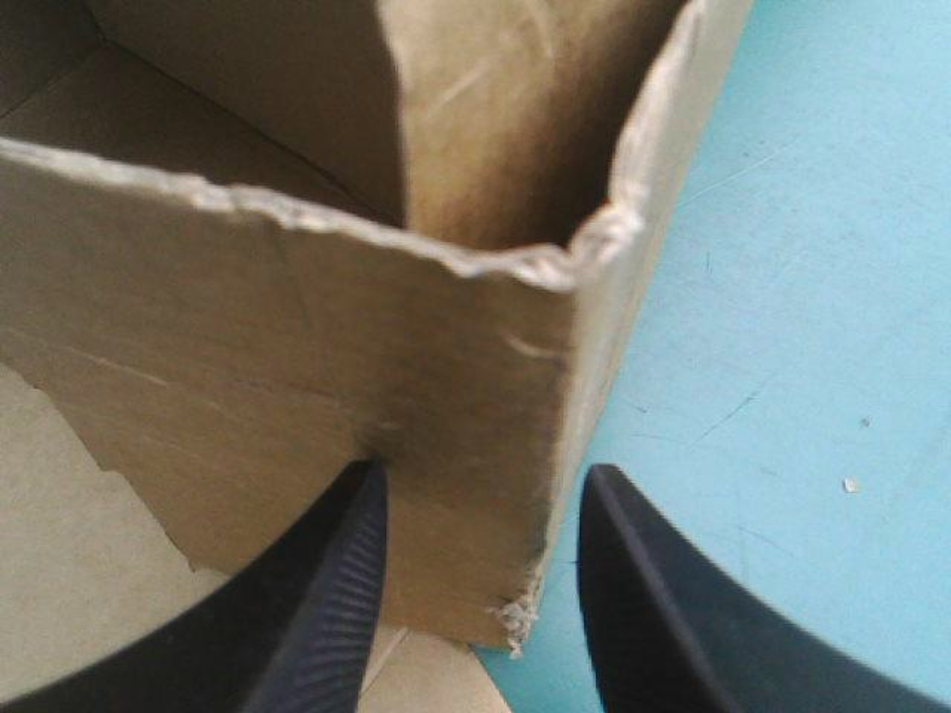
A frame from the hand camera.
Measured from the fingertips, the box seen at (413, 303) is 5.4 cm away.
